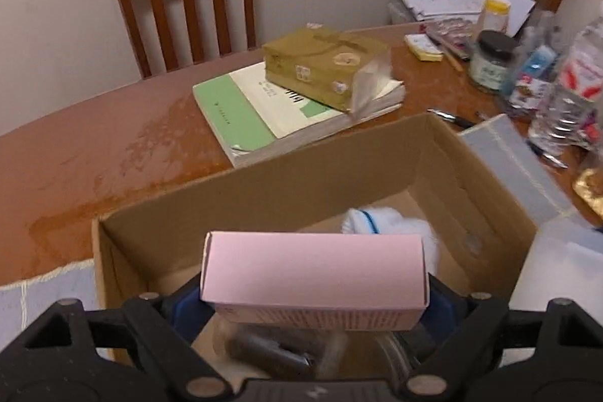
<question>How long is the cardboard box at x=358, y=281 in reality (inches)? Format: JSON</question>
<answer>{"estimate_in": 3.0}</answer>
<question>What's the depth of the cardboard box at x=358, y=281 in this frame (inches)? Format: JSON</question>
<answer>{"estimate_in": 4.7}</answer>
